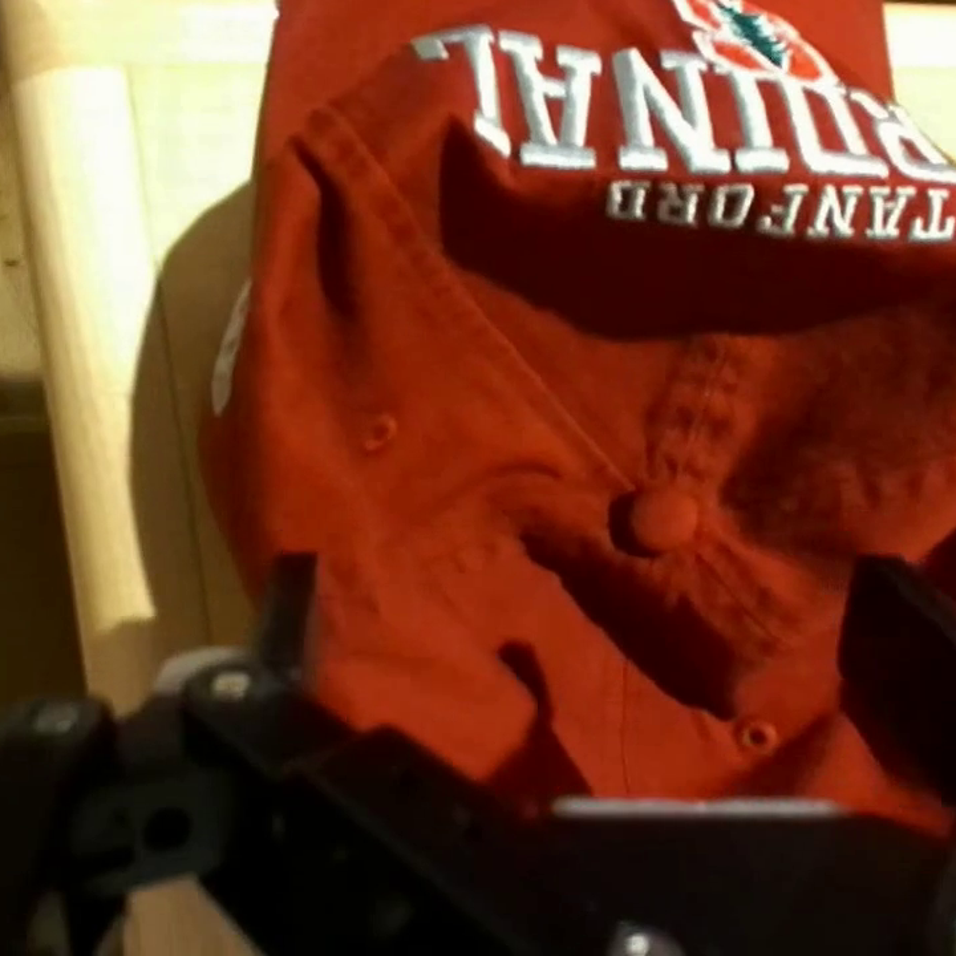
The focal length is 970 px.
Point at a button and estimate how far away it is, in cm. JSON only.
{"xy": [663, 515], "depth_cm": 21.0}
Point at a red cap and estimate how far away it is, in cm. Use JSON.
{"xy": [657, 356], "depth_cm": 20.9}
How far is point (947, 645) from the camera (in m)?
0.13
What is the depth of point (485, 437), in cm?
20.3
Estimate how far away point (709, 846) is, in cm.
9.1
